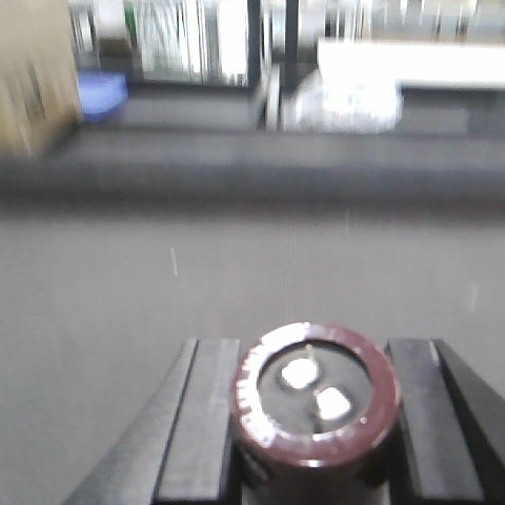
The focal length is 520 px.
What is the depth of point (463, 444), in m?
0.08
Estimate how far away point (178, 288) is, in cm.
51.3
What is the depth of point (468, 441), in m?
0.08
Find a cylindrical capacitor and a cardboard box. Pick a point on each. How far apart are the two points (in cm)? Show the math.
Cylindrical capacitor: pixel (317, 391), depth ≈ 8.7 cm
Cardboard box: pixel (26, 76), depth ≈ 67.7 cm
Difference across the image ≈ 43.9 cm
Depth difference = 67.7 − 8.7 = 59.0 cm
Distance = √(difference across the image² + depth difference²) = √(43.9² + 59.0²) = 73.5 cm
